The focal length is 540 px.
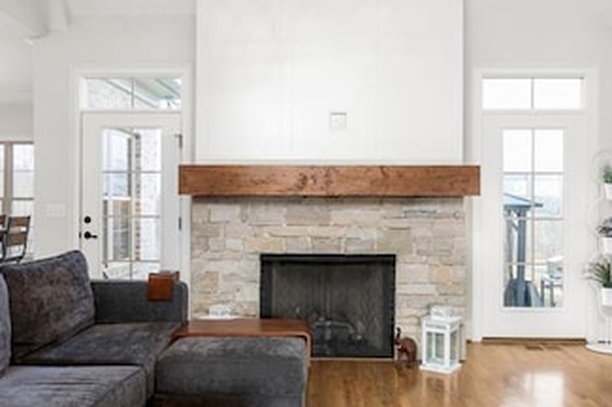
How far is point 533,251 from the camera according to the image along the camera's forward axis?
454cm

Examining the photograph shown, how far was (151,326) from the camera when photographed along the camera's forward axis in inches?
118

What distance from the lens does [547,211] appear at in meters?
4.53

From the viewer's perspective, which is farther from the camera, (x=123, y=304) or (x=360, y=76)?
(x=360, y=76)

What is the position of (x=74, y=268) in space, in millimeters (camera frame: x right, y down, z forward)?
(-1257, 354, 2965)

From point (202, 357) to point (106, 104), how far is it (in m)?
3.14

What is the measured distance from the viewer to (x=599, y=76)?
4.50 m

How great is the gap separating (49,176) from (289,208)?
219cm

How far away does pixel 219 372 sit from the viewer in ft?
8.25

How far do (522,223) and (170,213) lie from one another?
120 inches

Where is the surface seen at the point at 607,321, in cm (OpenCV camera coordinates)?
(246, 96, 436)

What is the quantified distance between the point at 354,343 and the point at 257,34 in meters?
2.49

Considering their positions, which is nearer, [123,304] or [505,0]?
[123,304]

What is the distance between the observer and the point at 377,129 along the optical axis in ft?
13.6

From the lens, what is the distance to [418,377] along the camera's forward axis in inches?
142

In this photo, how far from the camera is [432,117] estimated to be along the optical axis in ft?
13.5

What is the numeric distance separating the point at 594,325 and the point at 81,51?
4.94 meters

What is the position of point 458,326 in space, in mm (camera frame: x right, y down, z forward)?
(1105, 891, 3875)

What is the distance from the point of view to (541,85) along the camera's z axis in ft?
15.1

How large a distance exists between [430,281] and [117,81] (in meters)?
3.25
